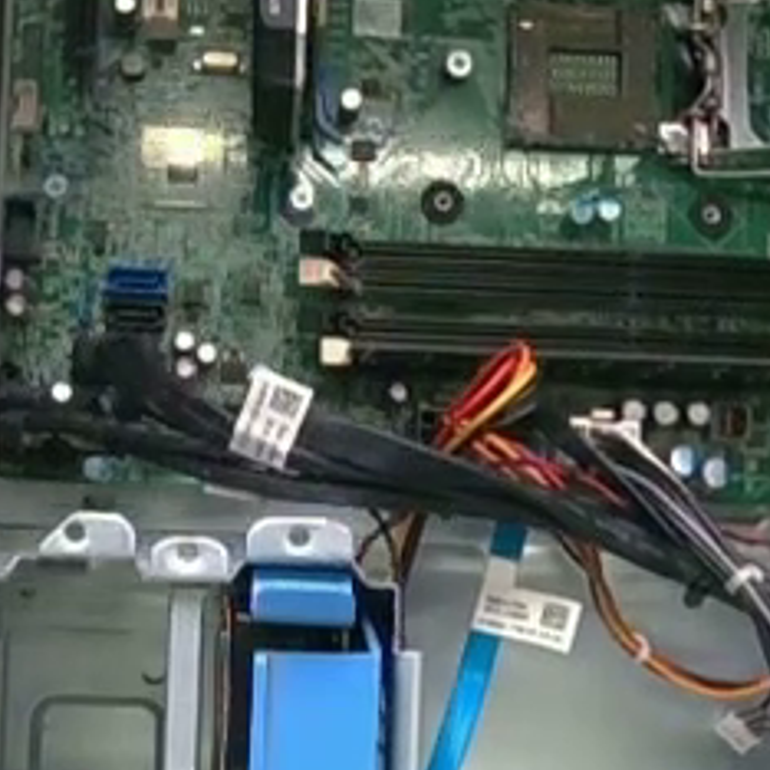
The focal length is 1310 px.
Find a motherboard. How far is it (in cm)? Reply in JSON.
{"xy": [389, 90], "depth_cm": 35.7}
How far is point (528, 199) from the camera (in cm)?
35.8
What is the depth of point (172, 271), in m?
0.352
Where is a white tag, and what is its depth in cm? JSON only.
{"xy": [268, 429], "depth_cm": 28.0}
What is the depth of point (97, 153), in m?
0.352
